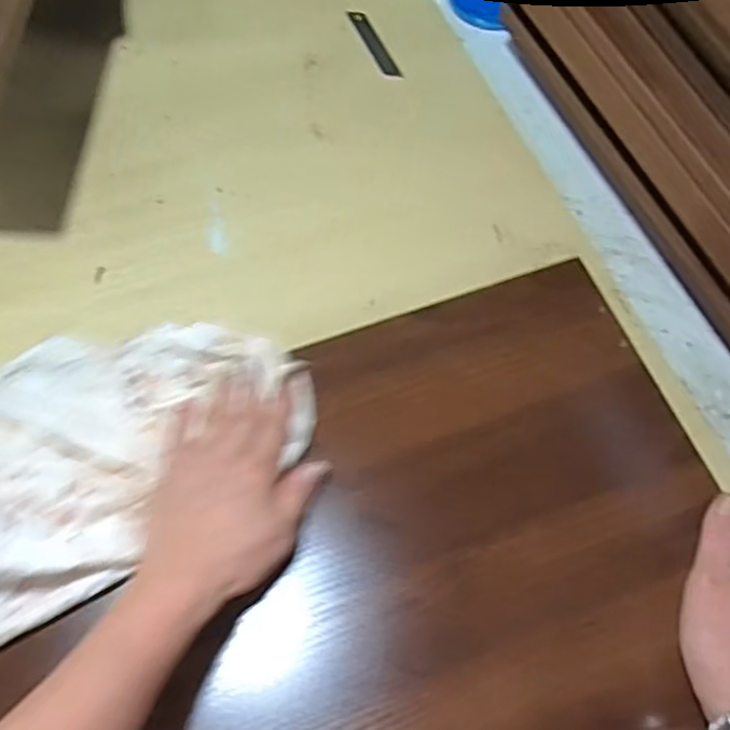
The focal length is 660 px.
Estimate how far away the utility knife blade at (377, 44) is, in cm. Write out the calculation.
Edges: (353, 10), (394, 77)
Physical size ≈ 8.0 cm
Size in the image = √((394 - 353)² + (77 - 10)²) = 79 px
Distance from the camera = focal length × physical size / size in the image = 660 × 8.0 / 79 = 66.8 cm
